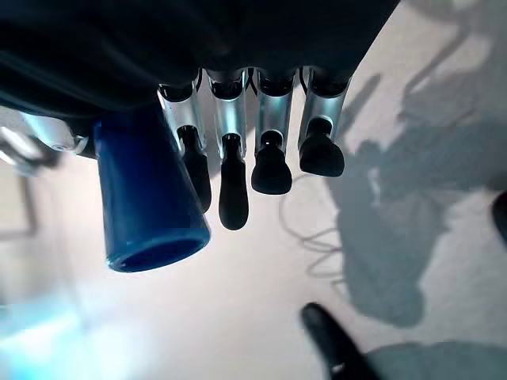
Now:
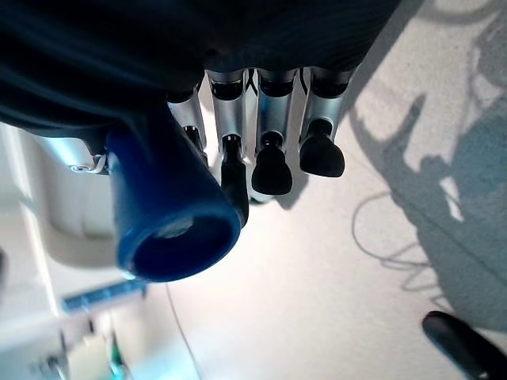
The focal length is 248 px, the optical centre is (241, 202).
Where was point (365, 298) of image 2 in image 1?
[275, 273]
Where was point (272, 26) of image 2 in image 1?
on the gripper
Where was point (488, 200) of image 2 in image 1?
[409, 197]
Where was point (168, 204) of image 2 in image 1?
on the gripper
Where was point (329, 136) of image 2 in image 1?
on the gripper
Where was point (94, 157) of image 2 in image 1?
on the gripper
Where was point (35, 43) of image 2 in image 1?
on the gripper
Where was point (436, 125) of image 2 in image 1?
[386, 108]
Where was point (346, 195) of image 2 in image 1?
hidden
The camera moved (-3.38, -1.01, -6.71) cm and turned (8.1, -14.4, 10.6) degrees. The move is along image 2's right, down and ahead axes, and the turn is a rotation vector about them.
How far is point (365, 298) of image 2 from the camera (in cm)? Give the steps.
Match in image 1: (275, 273)
Lens distortion: small
With the camera's turn undone = (275, 273) rotated by (-8.1, 14.4, -10.6) degrees = (364, 305)
Shift in y = 305 - 298 = 7 px, too small to triangulate
Depth by eye ≈ 50.6 cm
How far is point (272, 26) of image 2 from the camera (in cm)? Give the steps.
Match in image 1: it moves with the camera, so can't triangulate
Depth by eye ≈ 6.5 cm
